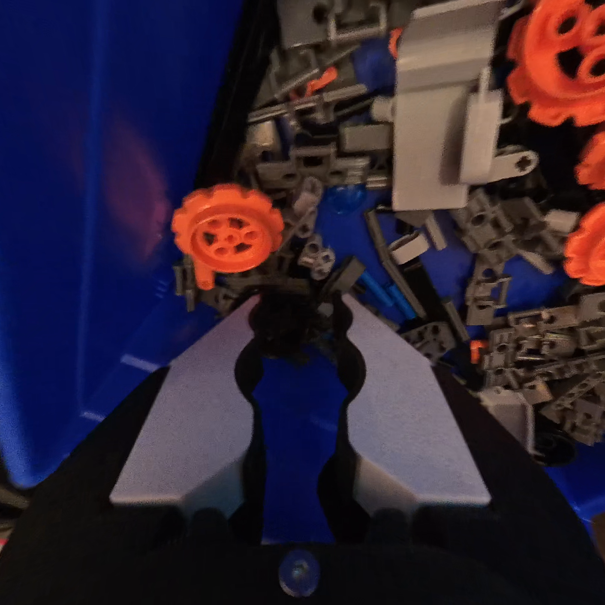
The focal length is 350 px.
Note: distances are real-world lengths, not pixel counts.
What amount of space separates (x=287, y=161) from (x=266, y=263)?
4.3cm

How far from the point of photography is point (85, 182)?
0.221 ft

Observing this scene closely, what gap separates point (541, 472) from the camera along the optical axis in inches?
2.52

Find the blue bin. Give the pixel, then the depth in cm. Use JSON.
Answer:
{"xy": [69, 144], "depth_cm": 6.0}

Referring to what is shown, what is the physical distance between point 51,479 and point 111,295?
2.10 inches

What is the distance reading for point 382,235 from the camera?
0.483 feet

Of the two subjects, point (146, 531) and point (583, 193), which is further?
point (583, 193)

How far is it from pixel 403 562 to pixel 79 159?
84 millimetres

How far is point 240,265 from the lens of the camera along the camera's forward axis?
141mm

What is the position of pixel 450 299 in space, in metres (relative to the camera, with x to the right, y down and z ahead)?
(0.070, 0.000, 0.164)

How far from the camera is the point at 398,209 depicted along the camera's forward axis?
0.414ft

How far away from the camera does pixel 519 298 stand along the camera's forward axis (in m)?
0.166

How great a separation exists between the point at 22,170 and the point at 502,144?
130 millimetres

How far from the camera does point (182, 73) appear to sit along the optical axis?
8.6 centimetres

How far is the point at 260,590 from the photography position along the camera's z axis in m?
0.044

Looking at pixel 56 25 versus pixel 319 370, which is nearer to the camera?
pixel 56 25

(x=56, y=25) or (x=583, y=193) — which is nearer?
(x=56, y=25)

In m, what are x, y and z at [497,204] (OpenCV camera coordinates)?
(0.069, -0.033, 0.126)
